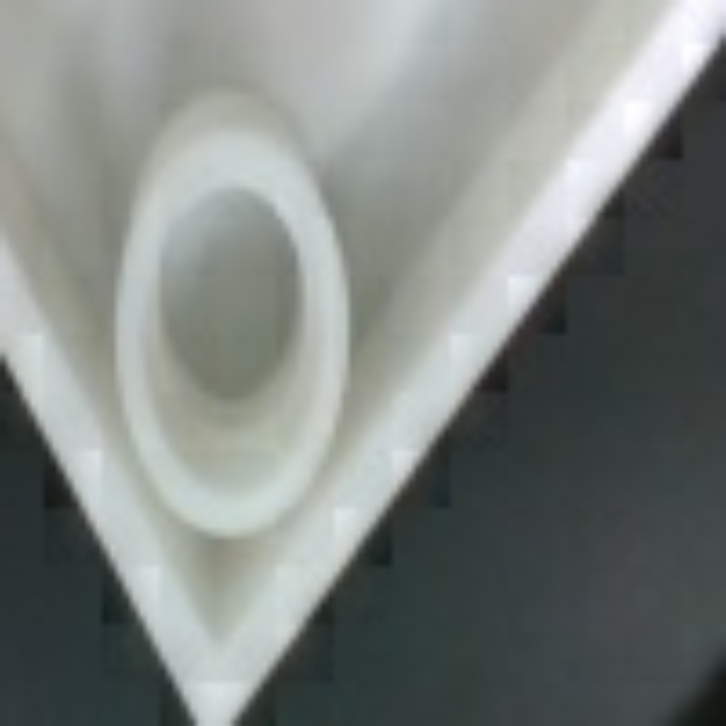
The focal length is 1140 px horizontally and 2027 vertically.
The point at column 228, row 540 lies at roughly 6.4 inches from the camera.
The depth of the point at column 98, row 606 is 7.3 inches.
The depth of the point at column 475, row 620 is 7.8 inches.
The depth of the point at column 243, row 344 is 6.9 inches.
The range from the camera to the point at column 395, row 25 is 7.0 inches.
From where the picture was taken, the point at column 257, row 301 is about 6.8 inches away.
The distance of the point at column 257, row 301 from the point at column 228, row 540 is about 0.9 inches.
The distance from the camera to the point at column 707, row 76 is 7.5 inches.
